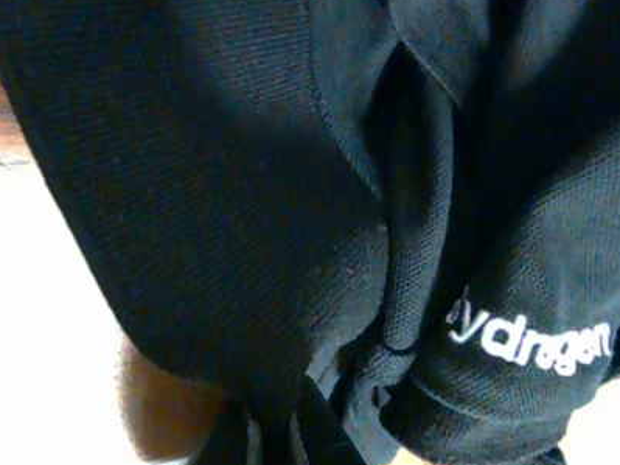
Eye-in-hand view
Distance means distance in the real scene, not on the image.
Query: What is the direct line distance between point (404, 209) and point (456, 111)? Write numbers in words.
Result: three centimetres
Query: Which of the two, point (404, 209) or point (325, 25), is further from the camera?
Result: point (404, 209)
Query: If I drew a straight line from point (297, 207) to point (485, 59), how long would it be? Write numbers in words.
Result: seven centimetres
